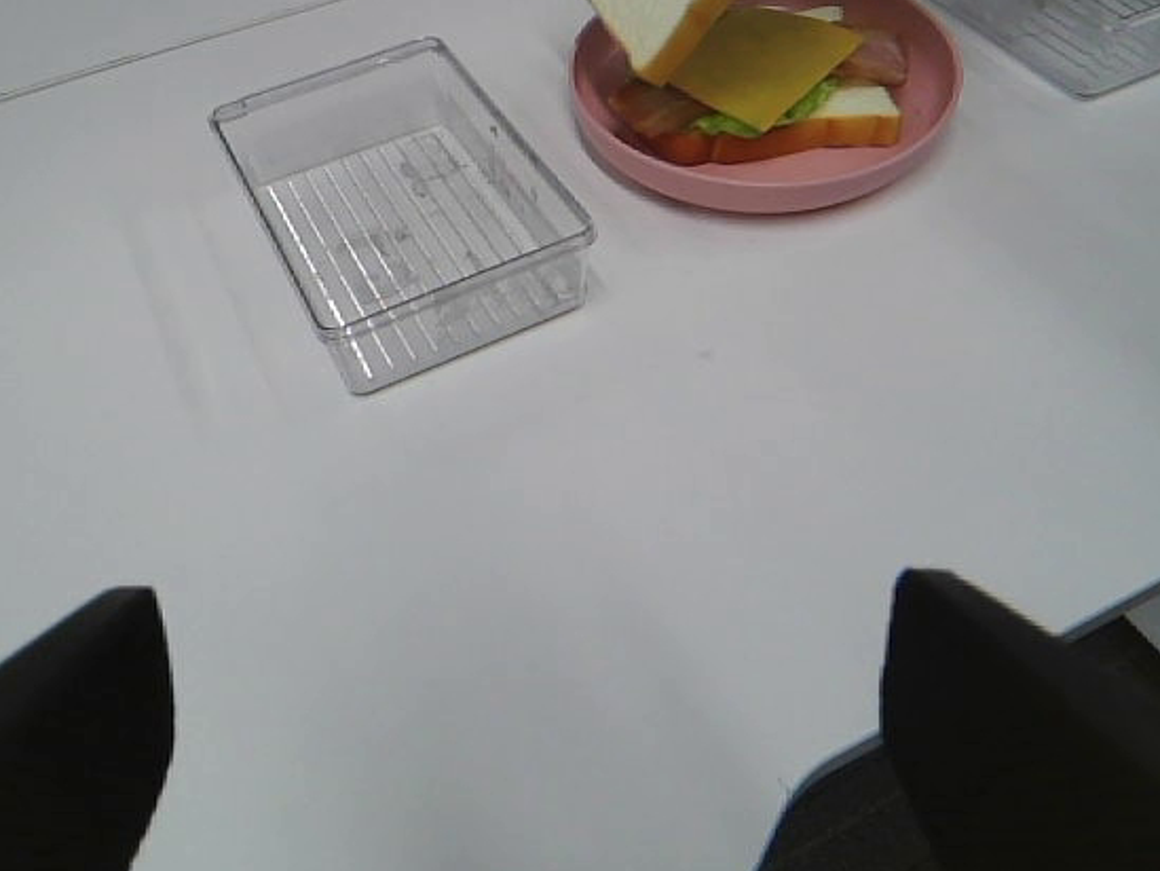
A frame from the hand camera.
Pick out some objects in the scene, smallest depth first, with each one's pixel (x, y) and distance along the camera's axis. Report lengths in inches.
- green lettuce leaf: [717, 123]; 21.4 in
- white bread slice: [856, 115]; 21.4 in
- clear plastic basket: [415, 229]; 21.5 in
- bacon slice: [651, 110]; 21.7 in
- yellow cheese slice: [753, 64]; 22.1 in
- bacon slice: [880, 58]; 22.3 in

